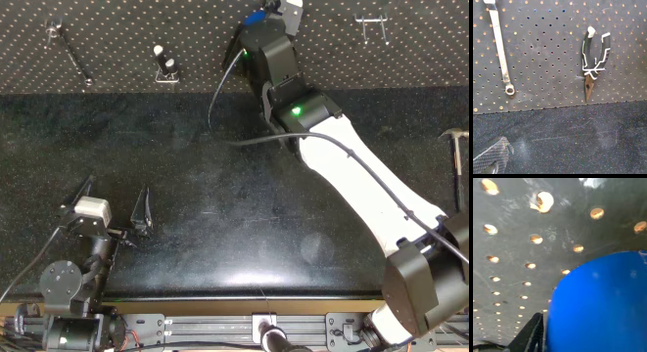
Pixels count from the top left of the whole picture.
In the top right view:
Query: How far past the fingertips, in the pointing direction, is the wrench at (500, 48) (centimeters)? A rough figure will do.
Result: 21 centimeters
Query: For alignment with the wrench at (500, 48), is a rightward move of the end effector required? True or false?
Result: False
